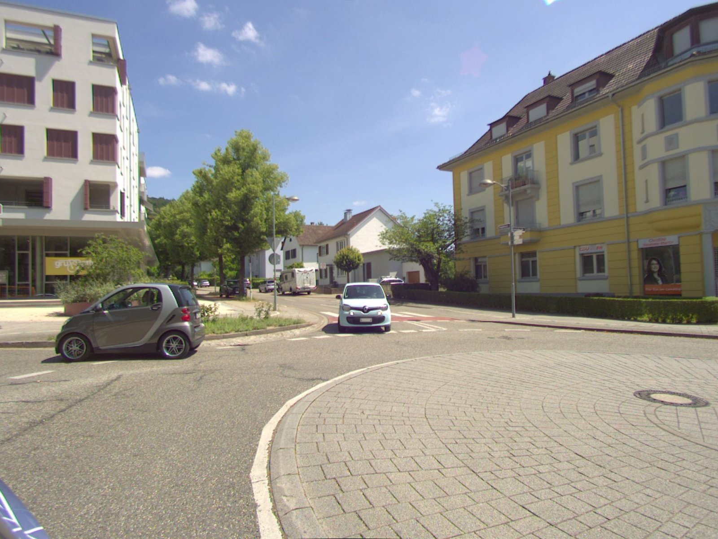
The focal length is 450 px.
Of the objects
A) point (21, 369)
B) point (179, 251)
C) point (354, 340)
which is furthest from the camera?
point (179, 251)

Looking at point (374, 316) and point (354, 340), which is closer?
point (354, 340)

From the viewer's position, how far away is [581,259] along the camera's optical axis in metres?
25.8

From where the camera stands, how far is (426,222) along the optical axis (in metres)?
30.2

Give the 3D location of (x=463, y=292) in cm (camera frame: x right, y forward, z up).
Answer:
(692, 2980, -149)

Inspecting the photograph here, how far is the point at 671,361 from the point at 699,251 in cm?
1552

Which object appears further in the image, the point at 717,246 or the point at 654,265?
the point at 654,265

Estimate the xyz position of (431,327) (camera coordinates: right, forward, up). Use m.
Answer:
(2.57, 15.98, -2.00)

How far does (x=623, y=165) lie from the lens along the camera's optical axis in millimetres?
23442

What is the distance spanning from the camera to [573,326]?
596 inches

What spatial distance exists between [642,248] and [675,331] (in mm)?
10574

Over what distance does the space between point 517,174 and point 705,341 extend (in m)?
20.1

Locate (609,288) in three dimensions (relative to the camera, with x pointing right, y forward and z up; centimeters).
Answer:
(1341, 2420, -98)

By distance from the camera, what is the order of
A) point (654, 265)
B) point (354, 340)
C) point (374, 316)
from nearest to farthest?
point (354, 340) < point (374, 316) < point (654, 265)

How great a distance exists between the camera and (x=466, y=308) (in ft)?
81.6

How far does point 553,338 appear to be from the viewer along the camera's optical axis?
12.3 m

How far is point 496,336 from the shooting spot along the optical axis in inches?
500

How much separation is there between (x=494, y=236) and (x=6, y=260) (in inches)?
1337

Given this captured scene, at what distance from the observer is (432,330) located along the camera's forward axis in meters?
14.8

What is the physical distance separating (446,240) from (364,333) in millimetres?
16956

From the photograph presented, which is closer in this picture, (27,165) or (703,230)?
(703,230)

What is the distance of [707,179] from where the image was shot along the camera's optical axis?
770 inches

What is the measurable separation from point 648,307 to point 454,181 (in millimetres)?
21214
